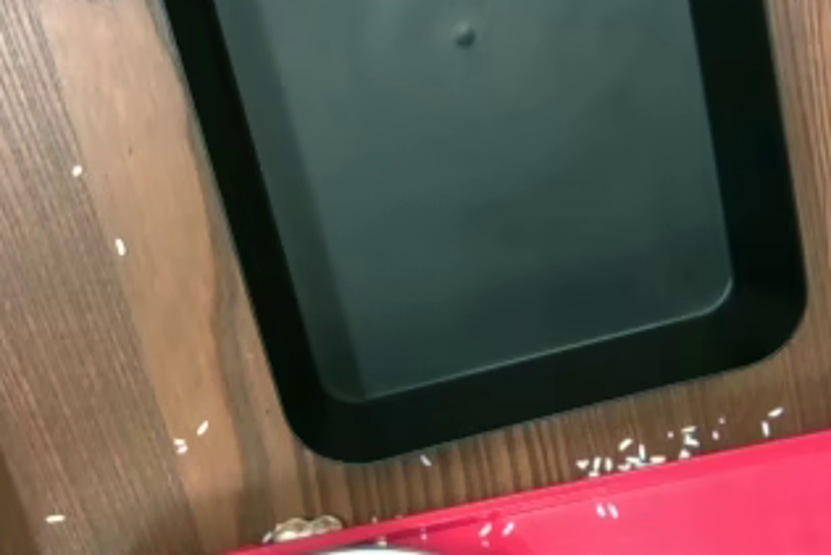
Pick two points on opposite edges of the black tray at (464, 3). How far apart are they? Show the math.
Real size ≈ 20.9 cm
Opposite edges: (211, 156), (764, 16)
Apparent size = sqrt((764 - 211)^2 + (156 - 16)^2) = 570 px
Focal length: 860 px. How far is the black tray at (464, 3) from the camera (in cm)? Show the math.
Depth = focal length * real size / apparent size = 860 * 20.9 / 570 = 31.5 cm
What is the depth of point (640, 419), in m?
0.35
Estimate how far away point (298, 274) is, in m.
0.32
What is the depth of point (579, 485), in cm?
34.5
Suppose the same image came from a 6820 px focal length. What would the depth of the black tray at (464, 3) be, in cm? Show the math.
Depth = focal length * real size / apparent size = 6820 * 20.9 / 570 = 250.1 cm
